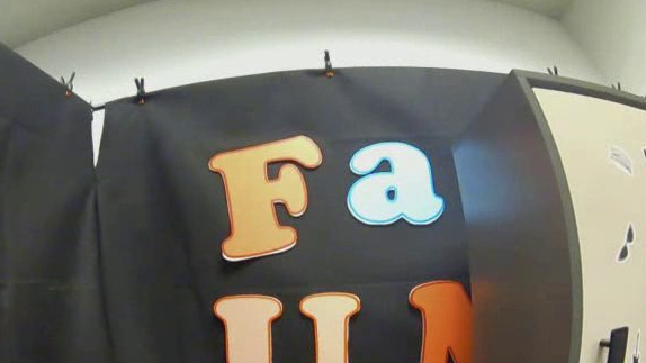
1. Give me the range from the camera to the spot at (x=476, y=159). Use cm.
~64.4 centimetres
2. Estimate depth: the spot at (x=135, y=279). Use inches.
~32.6 inches
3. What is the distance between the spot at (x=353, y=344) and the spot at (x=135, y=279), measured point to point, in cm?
~60.6 centimetres
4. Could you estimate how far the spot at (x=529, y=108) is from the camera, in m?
~0.423 metres
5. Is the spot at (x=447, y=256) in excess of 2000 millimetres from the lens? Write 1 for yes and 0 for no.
0
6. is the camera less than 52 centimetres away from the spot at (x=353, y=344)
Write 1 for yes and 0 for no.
0
